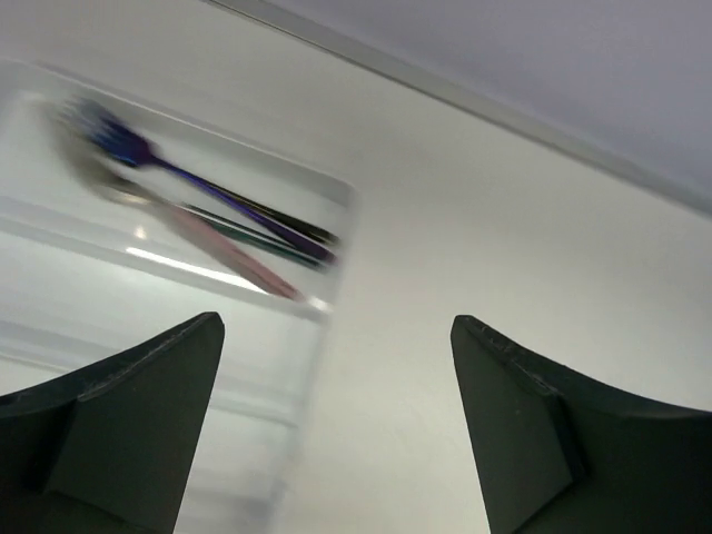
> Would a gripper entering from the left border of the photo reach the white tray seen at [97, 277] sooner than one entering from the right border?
yes
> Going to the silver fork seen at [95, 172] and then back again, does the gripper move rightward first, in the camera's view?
no
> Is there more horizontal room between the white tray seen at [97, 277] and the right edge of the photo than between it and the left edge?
yes
